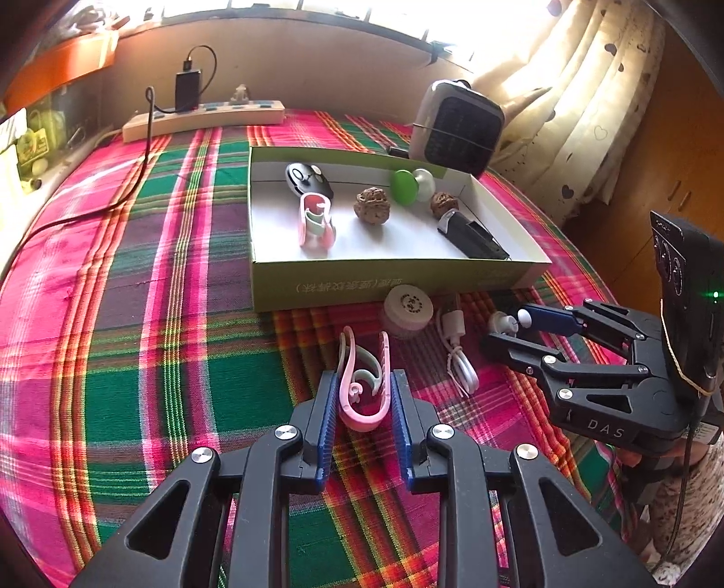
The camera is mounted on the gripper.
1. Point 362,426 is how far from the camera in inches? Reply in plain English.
Relative to the camera, point 362,426 sits at a depth of 4in.
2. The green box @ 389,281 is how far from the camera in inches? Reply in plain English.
Relative to the camera, the green box @ 389,281 sits at a depth of 6in.
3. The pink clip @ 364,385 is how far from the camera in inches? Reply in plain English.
Relative to the camera, the pink clip @ 364,385 sits at a depth of 5in.
